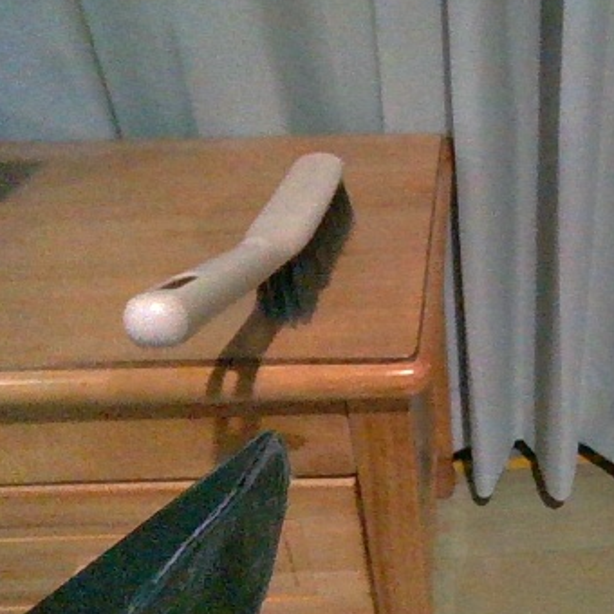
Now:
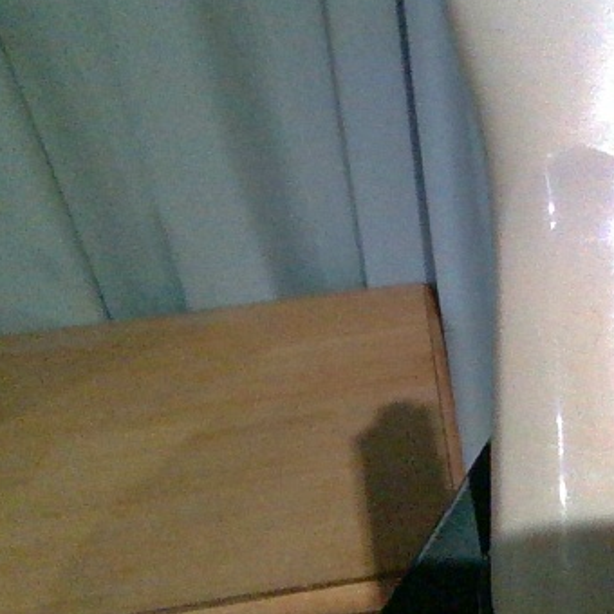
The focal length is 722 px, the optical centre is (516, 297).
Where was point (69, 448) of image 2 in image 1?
[42, 230]
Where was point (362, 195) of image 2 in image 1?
[382, 21]
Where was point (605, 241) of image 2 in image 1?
out of view
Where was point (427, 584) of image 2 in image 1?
on the gripper
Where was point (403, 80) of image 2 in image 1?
out of view
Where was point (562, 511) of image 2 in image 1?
out of view
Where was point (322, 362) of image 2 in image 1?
hidden
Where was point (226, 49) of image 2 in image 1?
out of view
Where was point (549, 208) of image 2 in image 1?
out of view
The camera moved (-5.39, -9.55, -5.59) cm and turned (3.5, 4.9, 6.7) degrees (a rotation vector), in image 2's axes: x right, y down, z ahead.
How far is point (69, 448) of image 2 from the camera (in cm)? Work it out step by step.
Match in image 1: (42, 230)
Lens distortion: small
Corrected for the turn = (42, 230) rotated by (-3.5, -4.9, -6.7) degrees = (-53, 334)
Parallax in x = -53 - 69 = -122 px
Pixels from centre = -53 - 516 = -569 px
Depth = (focal length * move right - pixels from centre * move ahead) / parallax = (722 * (-5.39) - (-569) * (-5.59)) / (-122) = (-3891.58 - 3180.71) / (-122) = -7072.29 / (-122) = 58.0 cm
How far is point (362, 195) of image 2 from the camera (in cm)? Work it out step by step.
Match in image 1: (382, 21)
Lens distortion: small
Corrected for the turn = (382, 21) rotated by (-3.5, -4.9, -6.7) degrees = (291, 86)
Parallax in y = 86 - 195 = -109 px
Pixels from centre = 86 - 297 = -211 px
Depth = (focal length * move down - pixels from centre * move ahead) / parallax = (722 * (-9.55) - (-211) * (-5.59)) / (-109) = (-6895.1 - 1179.49) / (-109) = -8074.59 / (-109) = 74.1 cm
